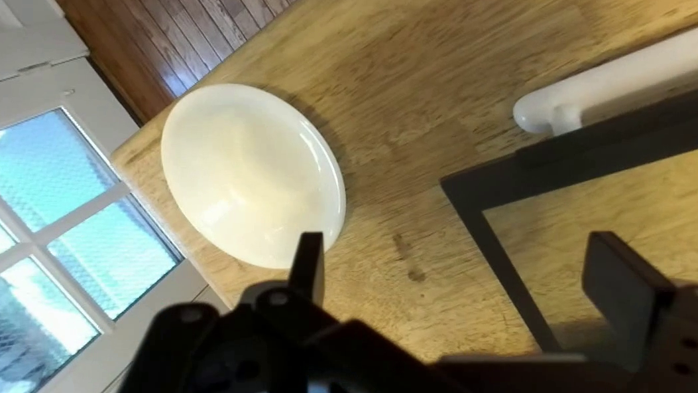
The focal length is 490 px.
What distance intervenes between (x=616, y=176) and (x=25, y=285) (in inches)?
51.12

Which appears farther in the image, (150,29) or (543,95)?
(150,29)

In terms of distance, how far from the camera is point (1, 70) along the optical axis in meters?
1.317

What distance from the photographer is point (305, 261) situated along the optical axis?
13.5 centimetres

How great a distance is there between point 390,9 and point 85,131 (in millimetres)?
1414

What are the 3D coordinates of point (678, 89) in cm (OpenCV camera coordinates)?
(16.0, -5.2, 23.0)

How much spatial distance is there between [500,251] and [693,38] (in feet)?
0.517

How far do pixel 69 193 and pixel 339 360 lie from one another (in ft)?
4.776

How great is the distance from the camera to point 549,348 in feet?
1.124

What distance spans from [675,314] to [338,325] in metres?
0.072

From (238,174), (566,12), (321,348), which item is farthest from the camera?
(238,174)

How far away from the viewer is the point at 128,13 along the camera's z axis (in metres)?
1.447

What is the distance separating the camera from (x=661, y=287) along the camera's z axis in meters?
0.122

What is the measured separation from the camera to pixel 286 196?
344 mm

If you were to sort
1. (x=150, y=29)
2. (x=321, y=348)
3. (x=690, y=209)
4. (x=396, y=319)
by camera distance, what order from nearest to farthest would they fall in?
1. (x=321, y=348)
2. (x=690, y=209)
3. (x=396, y=319)
4. (x=150, y=29)

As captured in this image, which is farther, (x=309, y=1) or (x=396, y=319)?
(x=396, y=319)

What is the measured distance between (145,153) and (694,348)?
38.3cm

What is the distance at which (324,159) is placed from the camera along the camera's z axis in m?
0.297

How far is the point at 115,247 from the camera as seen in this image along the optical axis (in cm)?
135.5

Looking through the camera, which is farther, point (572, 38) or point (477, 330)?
point (477, 330)

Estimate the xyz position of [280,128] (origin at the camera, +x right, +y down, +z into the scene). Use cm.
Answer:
(-4.4, -4.4, 31.2)

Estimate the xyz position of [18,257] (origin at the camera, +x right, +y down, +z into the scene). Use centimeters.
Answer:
(-78.0, 14.3, 117.8)

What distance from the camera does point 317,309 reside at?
0.369 feet
